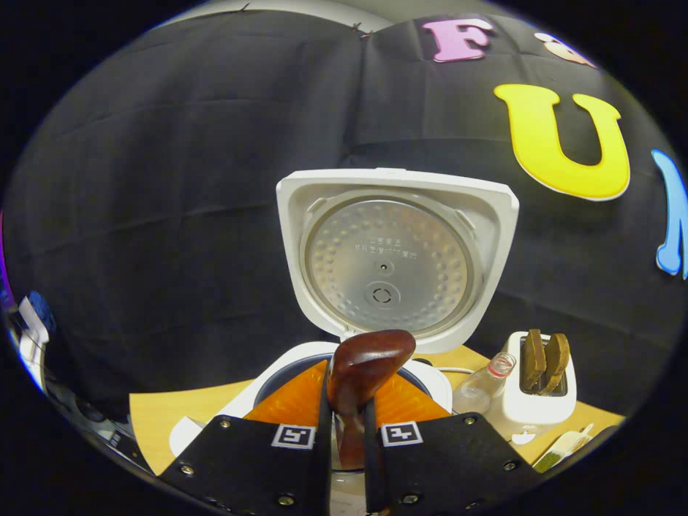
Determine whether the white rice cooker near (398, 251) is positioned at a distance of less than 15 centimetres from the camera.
No.
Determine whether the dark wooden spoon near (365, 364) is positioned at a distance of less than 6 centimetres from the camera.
No.
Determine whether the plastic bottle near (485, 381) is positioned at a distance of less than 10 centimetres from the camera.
No.
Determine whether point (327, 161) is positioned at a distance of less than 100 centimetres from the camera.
Yes.
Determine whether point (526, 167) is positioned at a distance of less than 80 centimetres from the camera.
Yes.
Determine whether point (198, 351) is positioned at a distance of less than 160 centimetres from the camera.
Yes.
